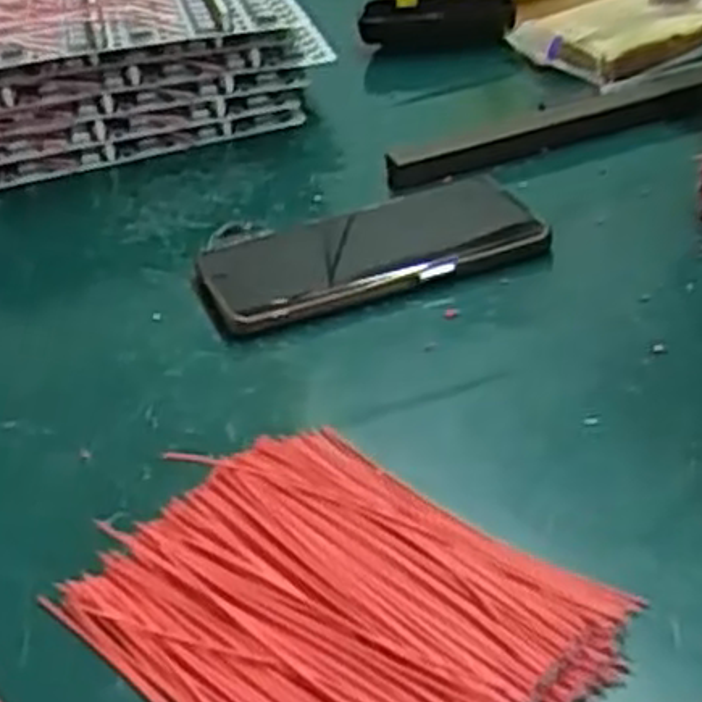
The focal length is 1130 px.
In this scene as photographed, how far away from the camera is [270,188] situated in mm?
633

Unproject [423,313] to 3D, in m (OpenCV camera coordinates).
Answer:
(0.033, -0.017, 0.514)

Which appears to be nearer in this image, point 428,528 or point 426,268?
point 428,528

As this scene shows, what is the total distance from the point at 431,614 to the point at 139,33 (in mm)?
429

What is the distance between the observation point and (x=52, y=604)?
0.378m

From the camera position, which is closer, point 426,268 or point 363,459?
point 363,459

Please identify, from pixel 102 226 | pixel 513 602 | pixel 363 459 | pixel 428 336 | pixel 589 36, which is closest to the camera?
pixel 513 602

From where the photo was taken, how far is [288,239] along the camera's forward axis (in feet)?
1.874

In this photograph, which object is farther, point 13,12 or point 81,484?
point 13,12

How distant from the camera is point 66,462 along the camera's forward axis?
0.445 metres

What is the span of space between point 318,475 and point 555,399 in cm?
10.5

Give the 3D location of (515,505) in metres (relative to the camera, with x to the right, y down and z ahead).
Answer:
(0.057, 0.054, 0.402)

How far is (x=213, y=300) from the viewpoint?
0.527m

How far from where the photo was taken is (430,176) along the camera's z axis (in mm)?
611

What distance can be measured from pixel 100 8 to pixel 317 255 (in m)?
0.234

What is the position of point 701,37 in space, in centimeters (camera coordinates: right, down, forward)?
(21.2, -19.0, 68.6)

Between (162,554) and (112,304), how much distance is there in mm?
203

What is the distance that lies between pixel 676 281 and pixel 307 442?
0.631 feet

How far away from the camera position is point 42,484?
436 mm

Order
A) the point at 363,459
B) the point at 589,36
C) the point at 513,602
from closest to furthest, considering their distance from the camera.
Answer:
the point at 513,602, the point at 363,459, the point at 589,36

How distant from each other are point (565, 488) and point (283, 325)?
0.162 meters

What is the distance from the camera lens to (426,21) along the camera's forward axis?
30.18 inches

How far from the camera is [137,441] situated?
0.451 metres
